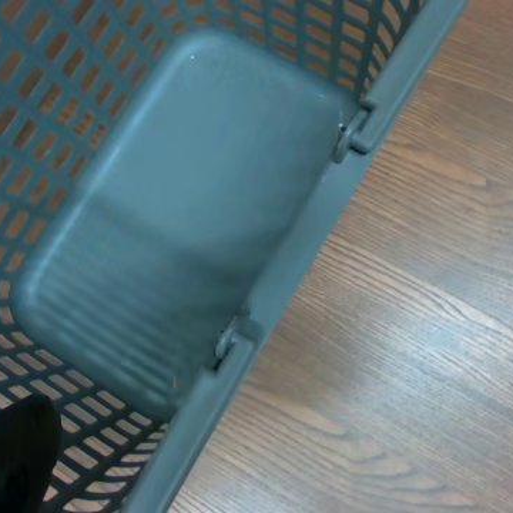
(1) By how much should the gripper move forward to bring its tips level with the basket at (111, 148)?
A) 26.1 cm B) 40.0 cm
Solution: B
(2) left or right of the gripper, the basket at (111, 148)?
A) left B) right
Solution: A
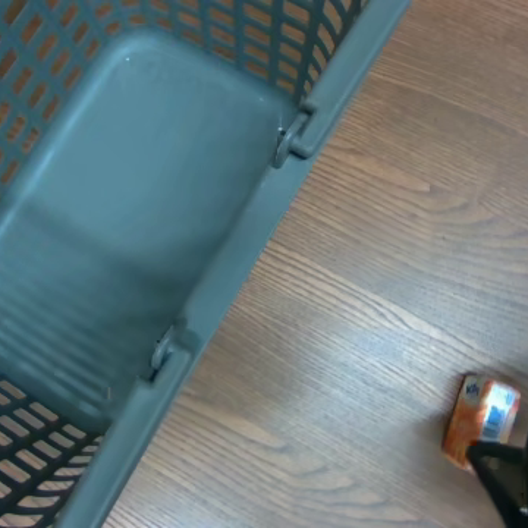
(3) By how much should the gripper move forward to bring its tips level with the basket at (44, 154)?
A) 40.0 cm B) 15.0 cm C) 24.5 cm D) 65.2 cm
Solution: A
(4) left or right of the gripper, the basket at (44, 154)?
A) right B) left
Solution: B
